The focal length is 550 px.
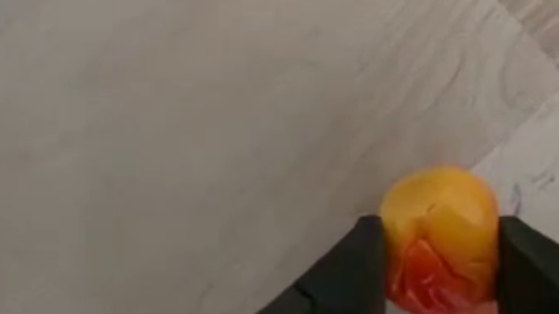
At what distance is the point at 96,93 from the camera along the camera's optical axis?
13.5 centimetres

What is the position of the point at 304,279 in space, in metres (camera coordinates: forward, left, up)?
(0.077, -0.004, -0.017)

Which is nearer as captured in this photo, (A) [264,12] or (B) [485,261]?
(B) [485,261]

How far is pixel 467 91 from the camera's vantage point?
0.399ft

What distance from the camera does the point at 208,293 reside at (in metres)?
0.13

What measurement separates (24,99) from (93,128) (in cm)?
1.7

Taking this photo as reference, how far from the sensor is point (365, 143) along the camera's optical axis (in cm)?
12.4

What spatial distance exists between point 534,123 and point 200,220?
80mm

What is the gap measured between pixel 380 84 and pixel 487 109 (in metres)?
0.03

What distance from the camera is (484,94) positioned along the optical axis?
121 millimetres

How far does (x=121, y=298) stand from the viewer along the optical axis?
0.423 feet

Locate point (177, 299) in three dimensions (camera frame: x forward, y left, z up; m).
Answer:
(0.127, 0.022, -0.032)

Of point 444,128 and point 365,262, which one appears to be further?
point 444,128

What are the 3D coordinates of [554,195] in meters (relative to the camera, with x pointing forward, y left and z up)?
(0.116, -0.063, -0.009)

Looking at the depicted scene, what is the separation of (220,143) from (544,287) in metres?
0.08

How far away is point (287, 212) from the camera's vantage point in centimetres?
12.5

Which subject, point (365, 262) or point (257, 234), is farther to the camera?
point (257, 234)

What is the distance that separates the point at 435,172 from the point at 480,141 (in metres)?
0.03

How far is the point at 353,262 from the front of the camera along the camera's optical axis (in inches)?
3.21

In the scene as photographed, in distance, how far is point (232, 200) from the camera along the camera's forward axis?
127mm

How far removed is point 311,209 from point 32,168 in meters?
0.06
